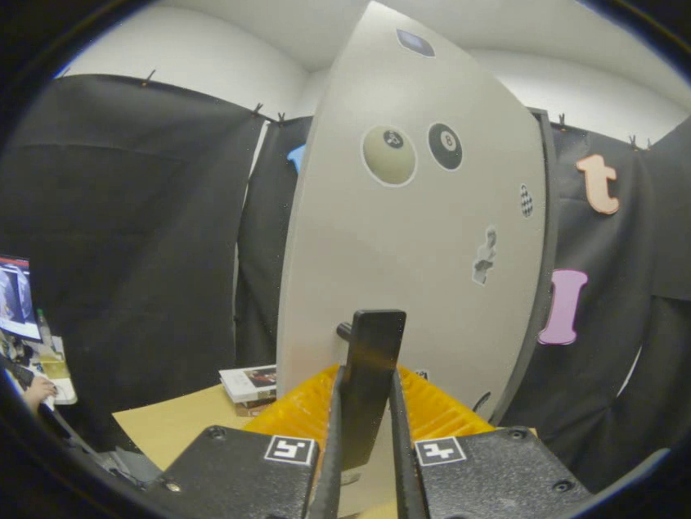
The range from the camera to the spot at column 554, row 120 is 68.0 centimetres.
The distance of the spot at column 228, row 268 from the spot at column 542, row 417 is about 161.6 centimetres.
In camera coordinates, the spot at column 158, row 150 has a depth of 84.2 centimetres.
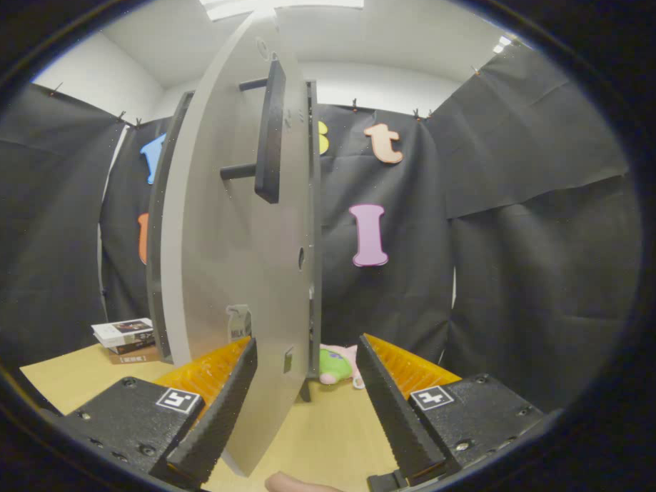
The range from the camera to the spot at column 155, row 330 is 39.5 centimetres.
The distance of the spot at column 445, row 242 from the spot at column 155, row 330 is about 114.4 centimetres.
In camera coordinates, the spot at column 382, row 288 has a depth of 98.8 centimetres.
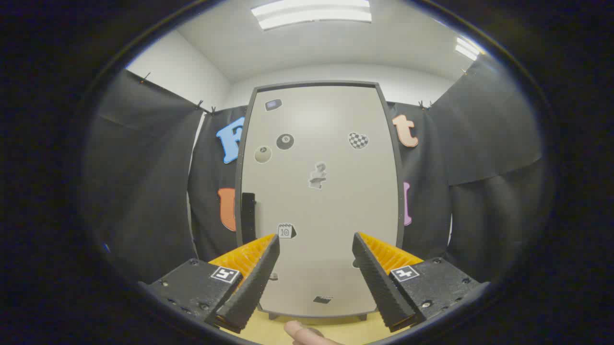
The range from the camera to the dark handle at pixel column 248, row 210 is 18.8 centimetres.
The distance of the dark handle at pixel column 248, row 210 from the spot at column 375, row 167 is about 18.0 centimetres.
In camera coordinates, the spot at column 272, row 109 has a depth of 21.1 centimetres.
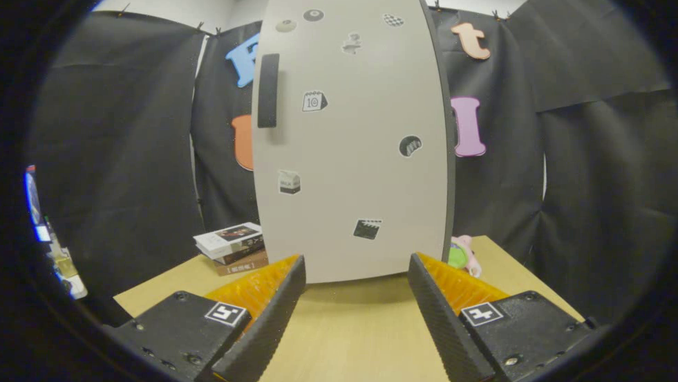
The range from the camera to the spot at column 280, row 221 is 38.2 centimetres.
The distance of the spot at column 494, row 252 from the spot at column 203, row 41 is about 199.2 centimetres.
In camera coordinates, the spot at column 206, row 300 has a depth of 7.6 centimetres.
